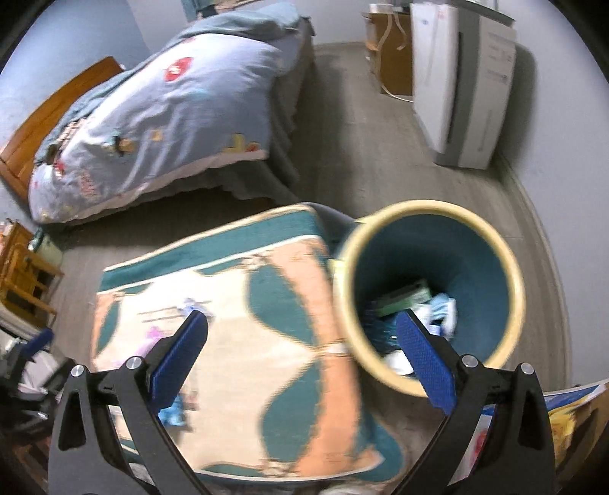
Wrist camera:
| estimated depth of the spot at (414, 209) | 300 millimeters |
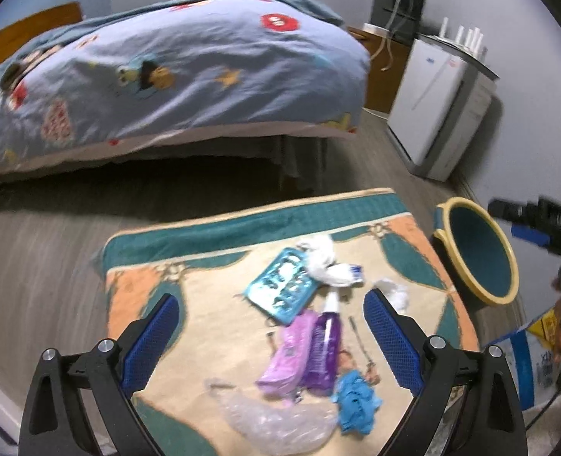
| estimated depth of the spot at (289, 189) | 708 millimeters |
